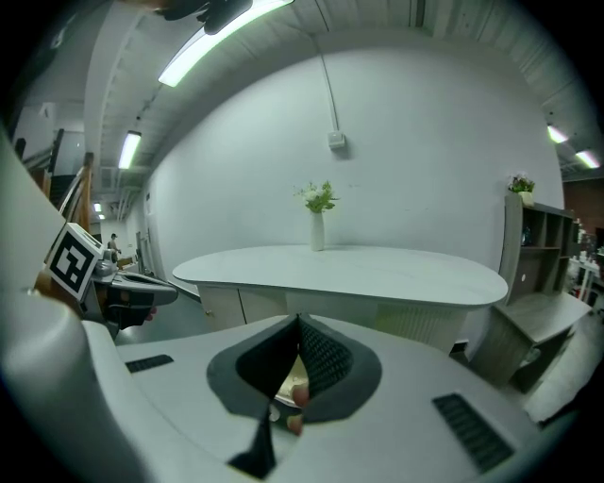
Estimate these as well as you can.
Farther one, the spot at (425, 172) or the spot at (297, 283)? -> The spot at (425, 172)
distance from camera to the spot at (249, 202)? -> Approx. 962 millimetres
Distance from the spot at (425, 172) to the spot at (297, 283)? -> Approx. 790 millimetres
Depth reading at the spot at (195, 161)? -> Approx. 1162 millimetres
